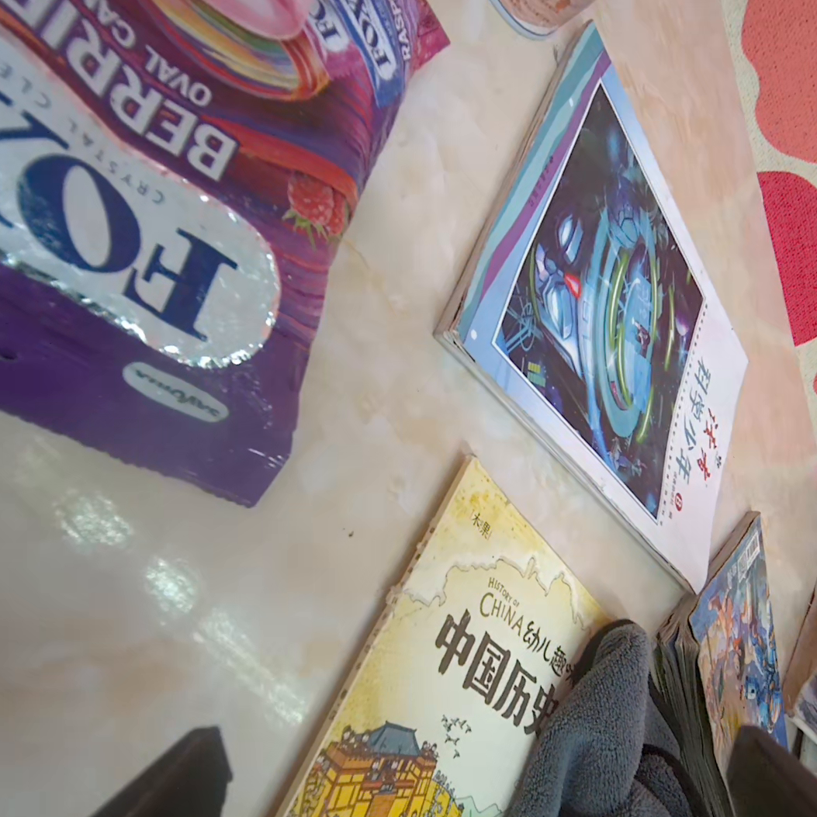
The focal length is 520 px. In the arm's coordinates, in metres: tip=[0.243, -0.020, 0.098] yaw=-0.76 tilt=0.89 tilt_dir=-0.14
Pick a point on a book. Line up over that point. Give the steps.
Book: at (587, 321)
Spot straight below the gripper: (275, 634)
Gap right in the image ≈ 0.158 m
Gap up in the image ≈ 0.113 m
Image right, in the arm's axes = (cos(yaw), sin(yaw)) = (cos(-0.76), sin(-0.76)) = (0.725, -0.689)
Image up, in the arm's axes = (-sin(yaw), cos(yaw)) = (0.689, 0.725)
Move = gap right × image right + gap up × image up = 0.158 × (0.725, -0.689) + 0.113 × (0.689, 0.725) = (0.192, -0.027) m
Goal = tip + move = (0.243, -0.020) + (0.192, -0.027) = (0.435, -0.047) m
Distance to move = √(0.192² + (-0.027)²) = 0.194 m
Already lined up (within 0.02 m)? 0.194 ≥ 0.02, so no
